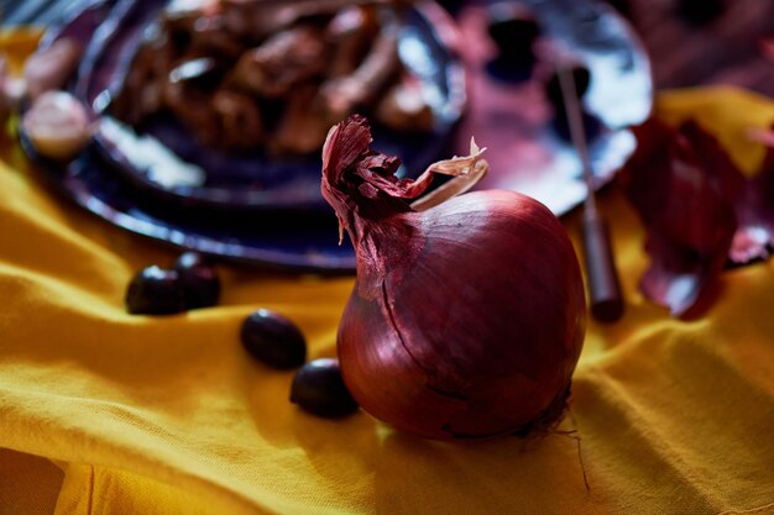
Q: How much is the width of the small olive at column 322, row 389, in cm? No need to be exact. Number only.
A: 2
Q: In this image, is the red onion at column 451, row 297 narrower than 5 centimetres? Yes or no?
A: No.
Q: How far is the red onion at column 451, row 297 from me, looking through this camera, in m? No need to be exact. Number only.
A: 0.39
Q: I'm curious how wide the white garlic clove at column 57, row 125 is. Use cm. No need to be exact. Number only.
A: 3
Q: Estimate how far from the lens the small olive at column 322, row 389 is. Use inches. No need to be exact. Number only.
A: 18
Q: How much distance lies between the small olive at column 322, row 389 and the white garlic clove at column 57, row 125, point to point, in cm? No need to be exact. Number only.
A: 20
